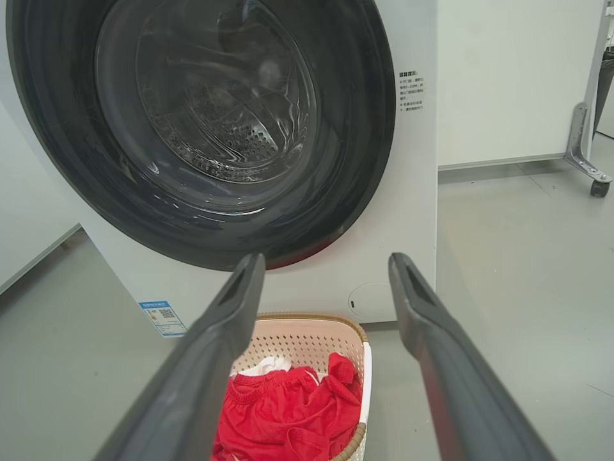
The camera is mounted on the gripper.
Is the spot at pixel <103, 59> more than 24 cm from where the picture was taken? Answer yes or no. -> yes
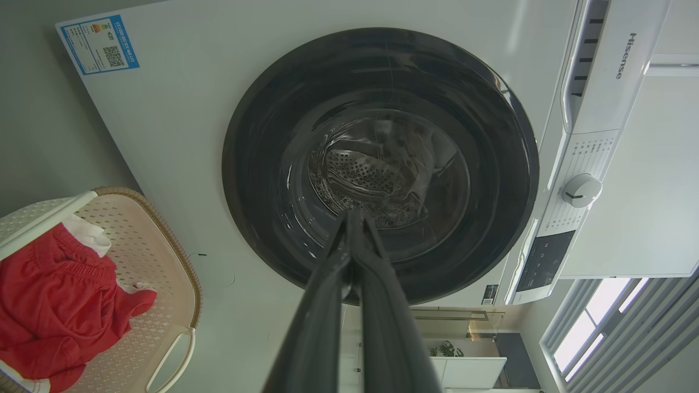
Is the spot at pixel <425, 137> more than 70 cm from where the picture was taken? Answer yes or no. -> no
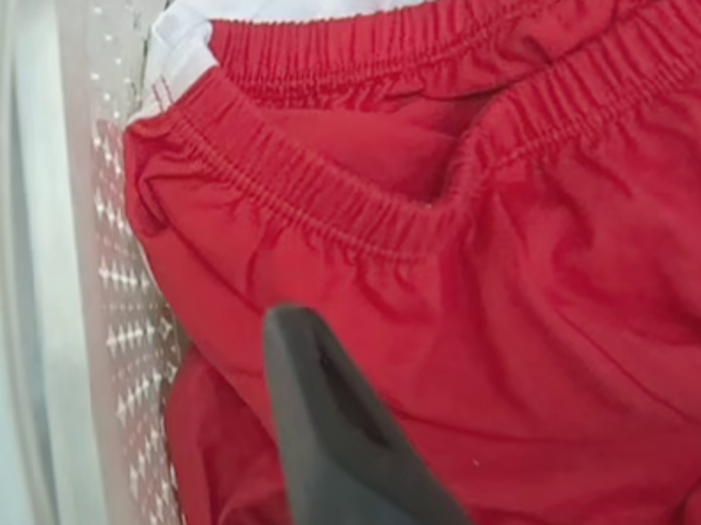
Is the spot at pixel <563, 391> more than 41 cm from where the picture was taken? Answer yes or no. -> no
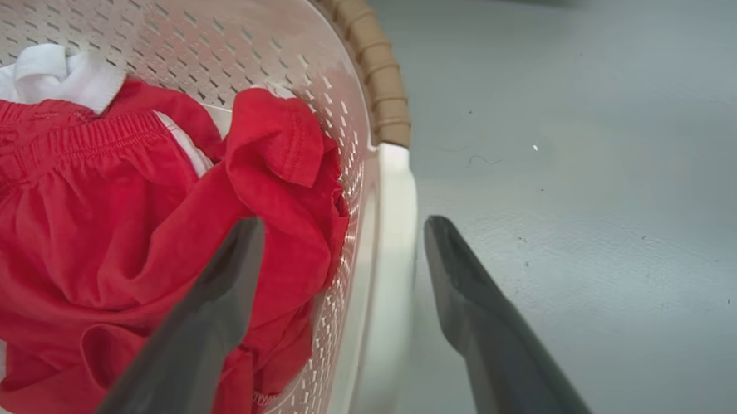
Is the spot at pixel <621, 336> more than 45 cm from where the picture was taken? Answer yes or no. -> no
